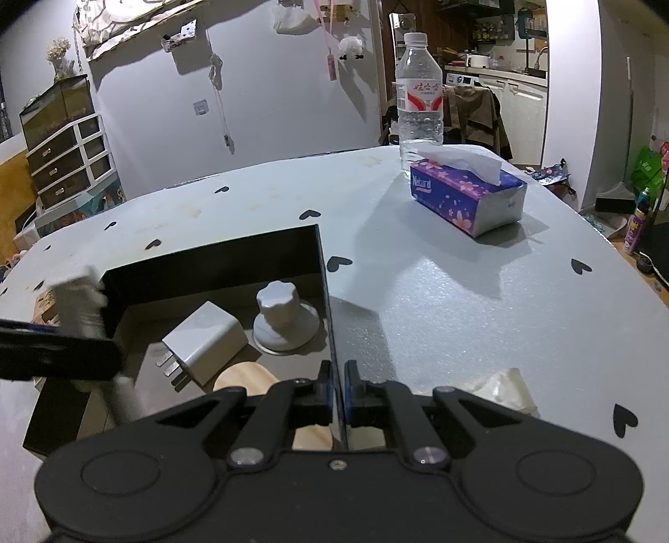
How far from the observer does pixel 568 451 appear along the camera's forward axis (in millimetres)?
46

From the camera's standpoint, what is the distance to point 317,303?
0.820 feet

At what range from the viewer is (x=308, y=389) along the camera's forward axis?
9.0 cm

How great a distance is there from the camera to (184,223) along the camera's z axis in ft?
1.389

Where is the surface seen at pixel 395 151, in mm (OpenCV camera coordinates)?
(102, -263, 546)

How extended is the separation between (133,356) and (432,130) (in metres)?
0.451

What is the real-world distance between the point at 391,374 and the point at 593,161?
162.3 cm

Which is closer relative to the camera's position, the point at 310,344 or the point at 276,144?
the point at 310,344

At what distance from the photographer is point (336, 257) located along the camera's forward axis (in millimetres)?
305

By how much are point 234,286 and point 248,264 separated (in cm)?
2.5

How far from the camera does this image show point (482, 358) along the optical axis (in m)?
0.197

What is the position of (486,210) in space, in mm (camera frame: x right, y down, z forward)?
(146, -80, 283)

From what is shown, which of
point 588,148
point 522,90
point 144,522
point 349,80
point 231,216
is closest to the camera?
point 144,522

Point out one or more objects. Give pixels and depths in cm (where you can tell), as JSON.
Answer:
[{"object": "purple floral tissue pack", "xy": [466, 194], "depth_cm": 28.6}, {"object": "white suction-cup knob", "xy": [284, 319], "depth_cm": 21.3}, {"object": "round light wooden disc", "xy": [246, 375], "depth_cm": 17.6}, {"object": "clear water bottle", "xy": [420, 95]}, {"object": "crumpled tissue", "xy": [508, 386], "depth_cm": 16.8}]

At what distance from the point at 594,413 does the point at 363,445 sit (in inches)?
6.21

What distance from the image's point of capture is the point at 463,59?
2116 mm

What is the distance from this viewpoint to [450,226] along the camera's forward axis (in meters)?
0.328

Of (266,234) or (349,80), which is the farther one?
(349,80)
